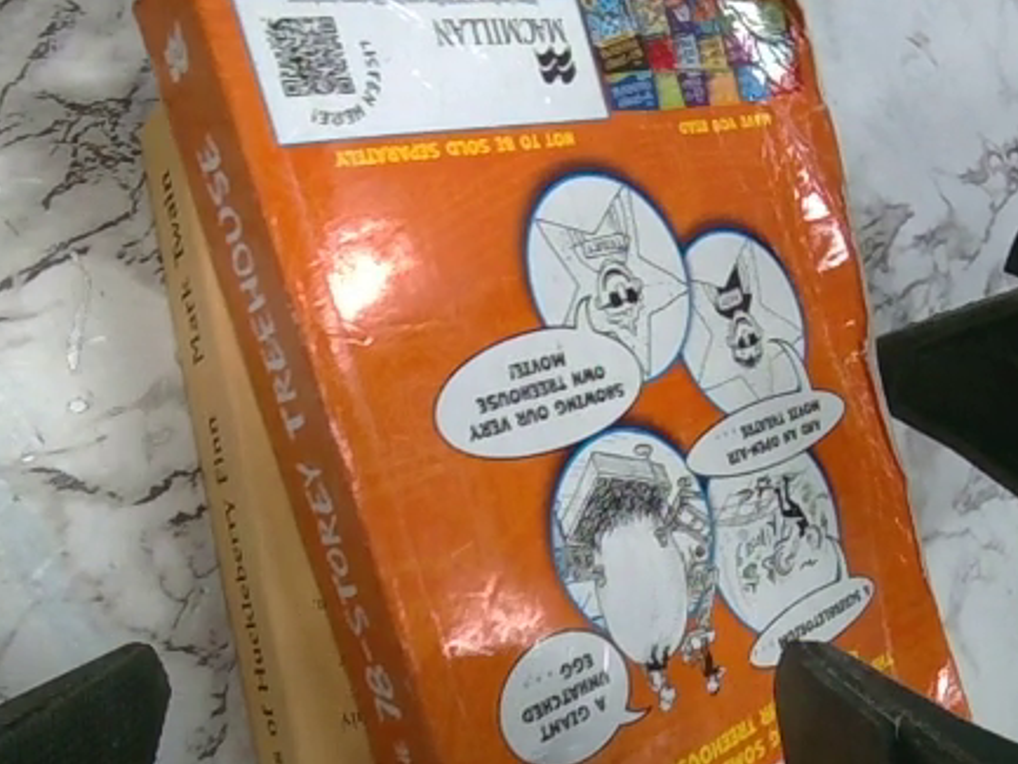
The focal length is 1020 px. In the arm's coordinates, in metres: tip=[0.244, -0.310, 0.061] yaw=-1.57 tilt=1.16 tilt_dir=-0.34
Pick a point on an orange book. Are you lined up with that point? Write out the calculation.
Orange book: pixel (511, 158)
Spot straight below the gripper: (431, 665)
Error right in the picture: about 0.011 m
Error up in the picture: about 0.085 m
Picture right, in the arm's axes = (cos(yaw), sin(yaw)) = (cos(-1.57), sin(-1.57)) = (0.001, -1.000)
Picture up, in the arm's axes = (-sin(yaw), cos(yaw)) = (1.000, 0.001)
Move = error right * picture right + error up * picture up = 0.011 * (0.001, -1.000) + 0.085 * (1.000, 0.001) = (0.085, -0.011) m
New position = tip + move = (0.244, -0.310) + (0.085, -0.011) = (0.329, -0.321) m
Distance to move = sqrt(0.085^2 + (-0.011)^2) = 0.086 m
Lined up (within 0.02 m)? 0.086 >= 0.02, so no
